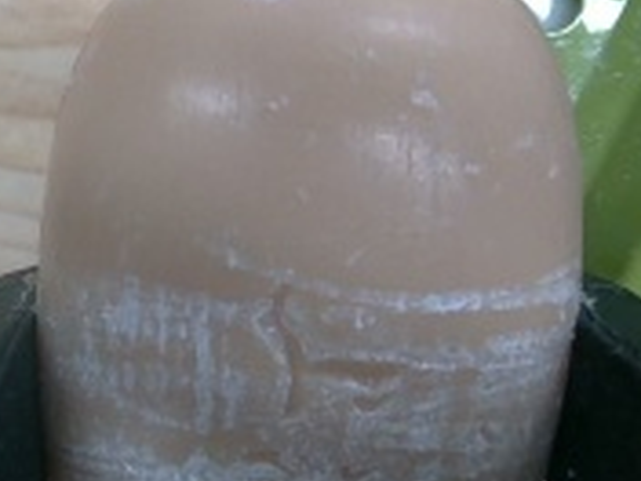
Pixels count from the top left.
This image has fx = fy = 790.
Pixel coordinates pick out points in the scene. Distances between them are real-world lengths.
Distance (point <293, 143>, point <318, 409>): 25 millimeters
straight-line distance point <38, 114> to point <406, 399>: 113 millimeters
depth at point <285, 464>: 75 millimeters
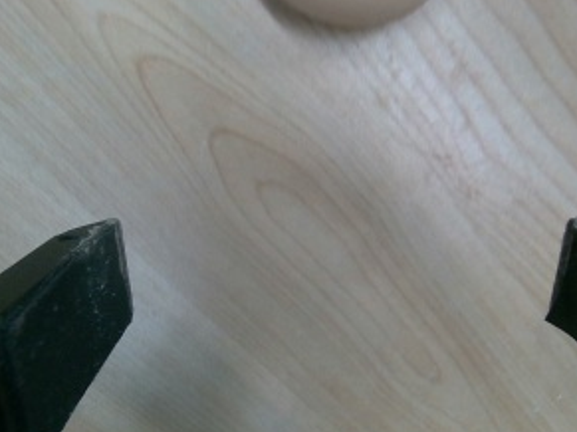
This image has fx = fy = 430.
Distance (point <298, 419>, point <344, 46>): 136 millimeters
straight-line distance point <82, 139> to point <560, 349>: 190 millimeters
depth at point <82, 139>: 137 millimeters
